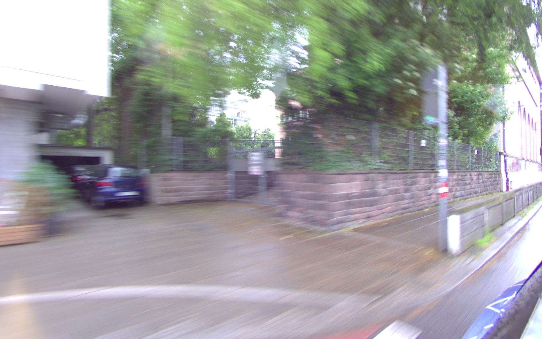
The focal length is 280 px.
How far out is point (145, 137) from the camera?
1297cm

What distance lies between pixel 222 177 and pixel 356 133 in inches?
252

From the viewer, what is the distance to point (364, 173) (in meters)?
7.43

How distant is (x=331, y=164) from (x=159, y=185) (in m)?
6.75

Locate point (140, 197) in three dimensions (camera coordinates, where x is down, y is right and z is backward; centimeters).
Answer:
(95, -466, -1009)

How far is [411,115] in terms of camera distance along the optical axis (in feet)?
34.0

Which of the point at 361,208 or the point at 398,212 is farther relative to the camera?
the point at 398,212

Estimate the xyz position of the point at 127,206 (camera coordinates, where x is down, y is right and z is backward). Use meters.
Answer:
(1.32, -5.22, -10.34)

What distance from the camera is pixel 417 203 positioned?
386 inches

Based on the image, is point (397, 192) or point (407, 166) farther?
point (407, 166)

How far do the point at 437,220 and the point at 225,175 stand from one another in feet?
25.7

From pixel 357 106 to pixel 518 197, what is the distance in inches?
250

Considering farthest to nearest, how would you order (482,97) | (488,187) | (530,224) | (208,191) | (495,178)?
(495,178)
(488,187)
(482,97)
(208,191)
(530,224)

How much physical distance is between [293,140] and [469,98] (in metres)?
11.2

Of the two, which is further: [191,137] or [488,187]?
[488,187]

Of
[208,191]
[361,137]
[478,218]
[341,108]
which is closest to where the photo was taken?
[478,218]

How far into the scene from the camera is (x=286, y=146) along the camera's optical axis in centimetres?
770

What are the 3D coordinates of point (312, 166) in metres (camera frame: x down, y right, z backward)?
(-0.07, 1.01, -6.97)

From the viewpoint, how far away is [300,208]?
7303 mm

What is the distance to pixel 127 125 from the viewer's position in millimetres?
14599

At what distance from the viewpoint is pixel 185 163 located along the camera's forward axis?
11.8 m

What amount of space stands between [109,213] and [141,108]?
523cm

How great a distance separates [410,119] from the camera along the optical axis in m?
10.2
